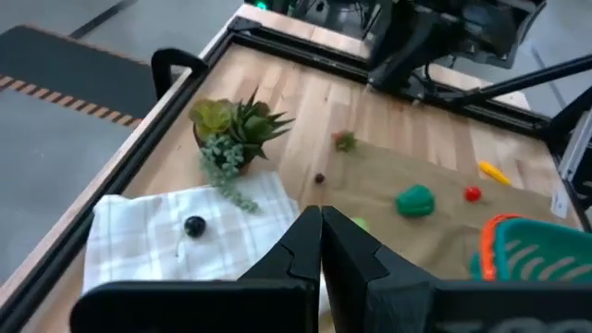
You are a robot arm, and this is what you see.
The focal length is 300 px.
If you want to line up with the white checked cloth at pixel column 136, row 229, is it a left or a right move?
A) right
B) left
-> B
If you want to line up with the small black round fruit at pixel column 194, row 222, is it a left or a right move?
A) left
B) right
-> A
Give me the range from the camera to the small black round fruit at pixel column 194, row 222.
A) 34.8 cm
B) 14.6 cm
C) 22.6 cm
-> A
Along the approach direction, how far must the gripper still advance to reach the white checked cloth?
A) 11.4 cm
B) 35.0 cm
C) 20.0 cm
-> C
